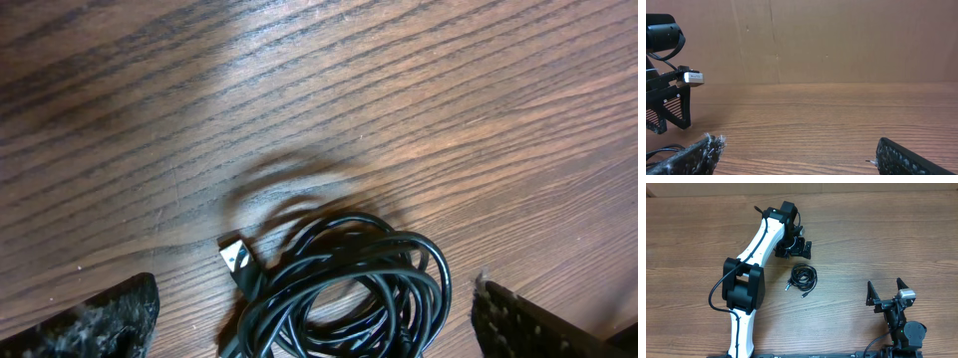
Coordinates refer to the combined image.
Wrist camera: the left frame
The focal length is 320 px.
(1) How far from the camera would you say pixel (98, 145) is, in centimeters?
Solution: 11.9
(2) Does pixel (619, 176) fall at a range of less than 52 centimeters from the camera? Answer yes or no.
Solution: Yes
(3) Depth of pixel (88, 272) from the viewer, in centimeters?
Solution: 13.9
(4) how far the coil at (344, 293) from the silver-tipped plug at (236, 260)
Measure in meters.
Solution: 0.079
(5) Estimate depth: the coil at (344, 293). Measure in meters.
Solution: 0.200
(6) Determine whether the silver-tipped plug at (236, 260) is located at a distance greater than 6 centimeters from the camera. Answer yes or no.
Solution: Yes
